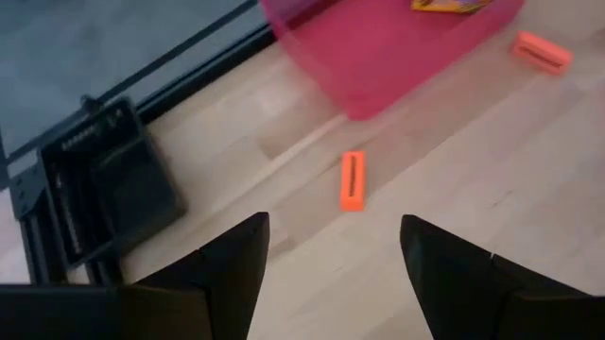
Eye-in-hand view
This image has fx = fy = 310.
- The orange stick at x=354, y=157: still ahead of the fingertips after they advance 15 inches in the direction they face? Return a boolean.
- false
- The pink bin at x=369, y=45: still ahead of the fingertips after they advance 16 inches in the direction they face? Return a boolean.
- false
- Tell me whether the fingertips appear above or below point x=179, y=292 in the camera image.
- The fingertips appear above point x=179, y=292 in the camera image.
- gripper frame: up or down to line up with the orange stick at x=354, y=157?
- Shift down.
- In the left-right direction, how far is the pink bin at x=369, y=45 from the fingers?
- That's 2.6 inches to the right.
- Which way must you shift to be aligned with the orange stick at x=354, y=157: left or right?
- Right!
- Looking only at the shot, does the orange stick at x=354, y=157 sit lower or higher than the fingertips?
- The orange stick at x=354, y=157 is higher in the shot.
